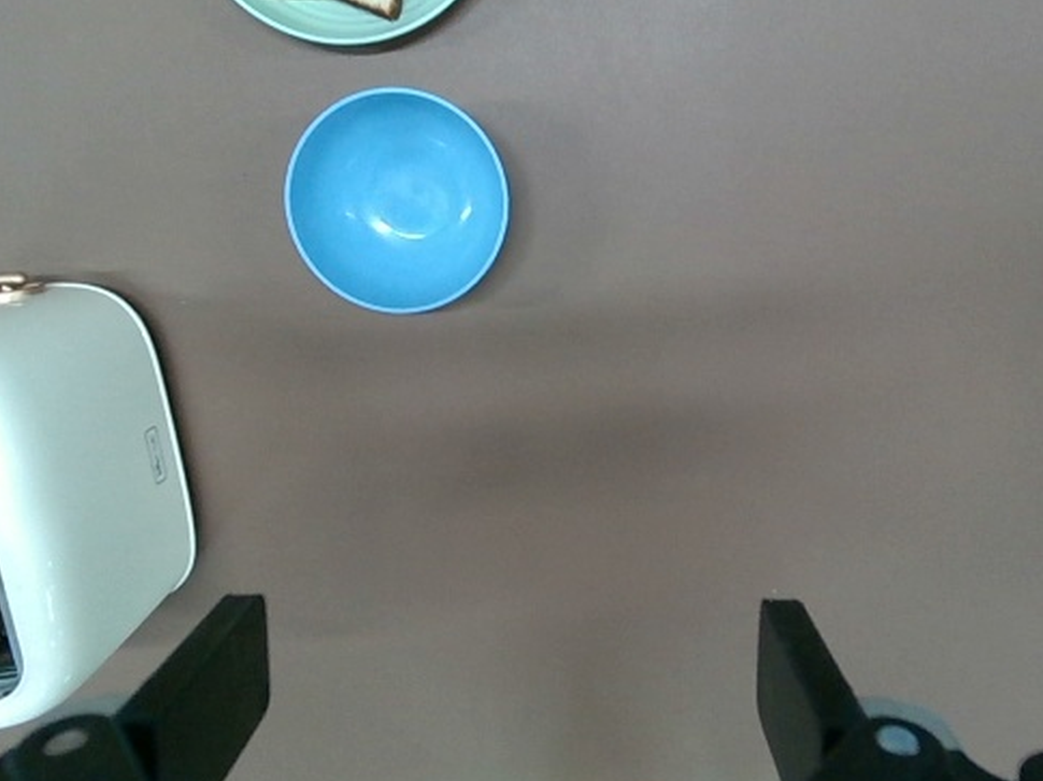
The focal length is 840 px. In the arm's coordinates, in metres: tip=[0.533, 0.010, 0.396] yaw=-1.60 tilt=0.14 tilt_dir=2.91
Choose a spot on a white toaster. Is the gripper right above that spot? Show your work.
White toaster: at (69, 444)
Spot straight below the gripper: (570, 259)
Gap right in the image: about -0.277 m
Gap up in the image: about -0.077 m
Image right, in the arm's axes = (cos(yaw), sin(yaw)) = (cos(-1.60), sin(-1.60)) = (-0.029, -1.000)
Image up, in the arm's axes = (-sin(yaw), cos(yaw)) = (1.000, -0.029)
Move = gap right * image right + gap up * image up = -0.277 * (-0.029, -1.000) + (-0.077) * (1.000, -0.029) = (-0.069, 0.279) m
New position = tip + move = (0.533, 0.010) + (-0.069, 0.279) = (0.464, 0.289) m
Length of the move = sqrt((-0.069)^2 + 0.279^2) = 0.287 m
Lined up (within 0.02 m)? 0.287 >= 0.02, so no
